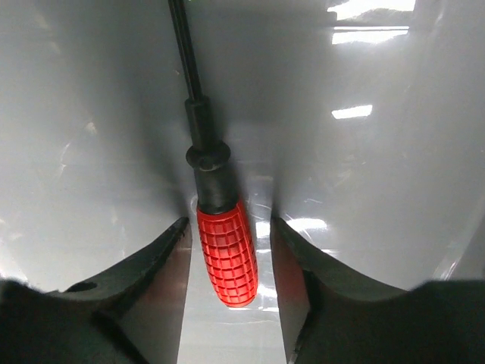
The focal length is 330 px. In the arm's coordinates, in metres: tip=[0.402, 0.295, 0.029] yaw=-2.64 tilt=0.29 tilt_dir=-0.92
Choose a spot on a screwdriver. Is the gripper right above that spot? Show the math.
Screwdriver: at (226, 254)
Going straight down, the gripper lands at: (231, 221)
Gap right in the image ≈ -0.002 m
Gap up in the image ≈ -0.005 m
Image right, in the arm's axes = (cos(yaw), sin(yaw)) = (cos(-2.64), sin(-2.64)) = (-0.877, -0.481)
Image up, in the arm's axes = (-sin(yaw), cos(yaw)) = (0.481, -0.877)
Move = gap right * image right + gap up * image up = -0.002 * (-0.877, -0.481) + (-0.005) * (0.481, -0.877) = (-0.001, 0.005) m
New position = tip + move = (0.402, 0.295) + (-0.001, 0.005) = (0.401, 0.300) m
Length of the move = sqrt((-0.001)^2 + 0.005^2) = 0.005 m
Lined up (within 0.02 m)? 0.005 < 0.02, so yes
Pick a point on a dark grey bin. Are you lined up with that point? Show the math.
Dark grey bin: at (65, 137)
Going straight down, the gripper lands at: (231, 221)
Gap right in the image ≈ -0.066 m
Gap up in the image ≈ 0.041 m
Image right, in the arm's axes = (cos(yaw), sin(yaw)) = (cos(-2.64), sin(-2.64)) = (-0.877, -0.481)
Image up, in the arm's axes = (-sin(yaw), cos(yaw)) = (0.481, -0.877)
Move = gap right * image right + gap up * image up = -0.066 * (-0.877, -0.481) + 0.041 * (0.481, -0.877) = (0.078, -0.004) m
New position = tip + move = (0.402, 0.295) + (0.078, -0.004) = (0.480, 0.291) m
Length of the move = sqrt(0.078^2 + (-0.004)^2) = 0.078 m
Lined up (within 0.02 m)? 0.078 >= 0.02, so no
